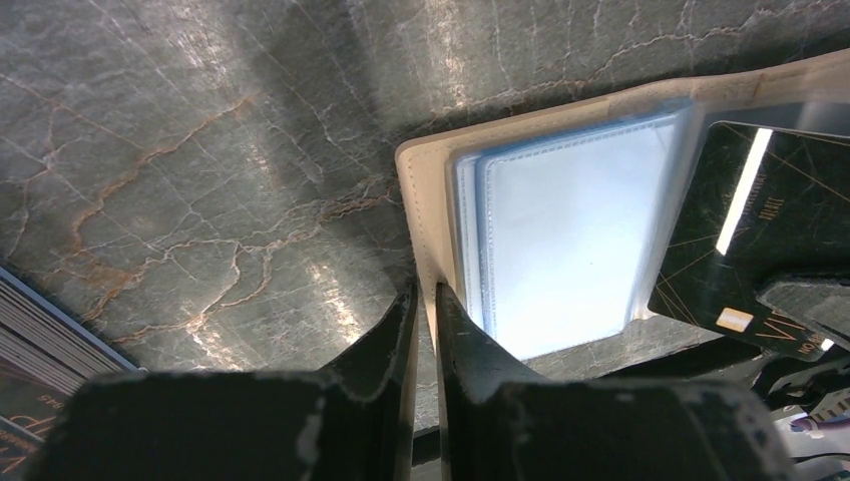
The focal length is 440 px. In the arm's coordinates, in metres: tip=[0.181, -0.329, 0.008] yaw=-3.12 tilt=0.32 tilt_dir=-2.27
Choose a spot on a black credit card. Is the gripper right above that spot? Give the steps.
Black credit card: pixel (791, 230)
Going straight down, the gripper lands at: (424, 290)
Offset right in the picture: about 0.101 m
Offset up in the picture: about 0.034 m
Picture right, in the arm's axes = (cos(yaw), sin(yaw)) = (cos(-3.12), sin(-3.12)) = (-1.000, -0.022)
Picture up, in the arm's axes = (-sin(yaw), cos(yaw)) = (0.022, -1.000)
Move = offset right * picture right + offset up * picture up = 0.101 * (-1.000, -0.022) + 0.034 * (0.022, -1.000) = (-0.100, -0.036) m
New position = tip + move = (0.181, -0.329) + (-0.100, -0.036) = (0.081, -0.365) m
Distance to move = sqrt((-0.100)^2 + (-0.036)^2) = 0.106 m
Lined up (within 0.02 m)? 0.106 >= 0.02, so no
